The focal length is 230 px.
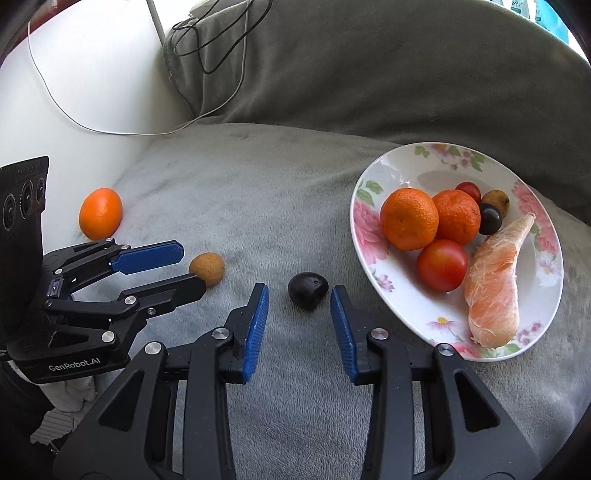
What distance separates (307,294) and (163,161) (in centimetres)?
31.2

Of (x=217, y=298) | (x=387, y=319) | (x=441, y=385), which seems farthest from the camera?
(x=217, y=298)

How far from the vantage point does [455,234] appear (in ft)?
0.38

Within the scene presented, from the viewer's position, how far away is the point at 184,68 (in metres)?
0.29

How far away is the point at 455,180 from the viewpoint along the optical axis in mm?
159

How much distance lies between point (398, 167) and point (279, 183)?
0.11 metres

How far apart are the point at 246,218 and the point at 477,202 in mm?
192

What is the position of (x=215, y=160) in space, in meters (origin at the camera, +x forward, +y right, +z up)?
(0.260, -0.101, 0.090)

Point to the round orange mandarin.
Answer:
(409, 219)

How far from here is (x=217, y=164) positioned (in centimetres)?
25.4

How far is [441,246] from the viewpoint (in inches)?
4.46

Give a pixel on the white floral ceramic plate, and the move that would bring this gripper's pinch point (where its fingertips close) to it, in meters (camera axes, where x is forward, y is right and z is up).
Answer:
(373, 236), offset (0.003, 0.045, 0.034)

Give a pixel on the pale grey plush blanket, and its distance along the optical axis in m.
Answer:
(296, 207), 0.188 m

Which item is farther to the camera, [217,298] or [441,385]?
[217,298]

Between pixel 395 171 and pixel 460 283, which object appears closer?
pixel 460 283

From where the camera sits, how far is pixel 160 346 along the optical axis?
0.06 m

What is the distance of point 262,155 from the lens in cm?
24.5

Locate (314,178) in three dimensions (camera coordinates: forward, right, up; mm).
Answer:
(205, 16, 51)

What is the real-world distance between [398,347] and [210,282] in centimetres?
12.7

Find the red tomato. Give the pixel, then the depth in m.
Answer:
[442, 265], 0.108 m

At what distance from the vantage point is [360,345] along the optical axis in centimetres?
7.4

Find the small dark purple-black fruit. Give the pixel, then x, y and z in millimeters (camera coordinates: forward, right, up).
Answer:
(308, 291), at (129, 7, -33)
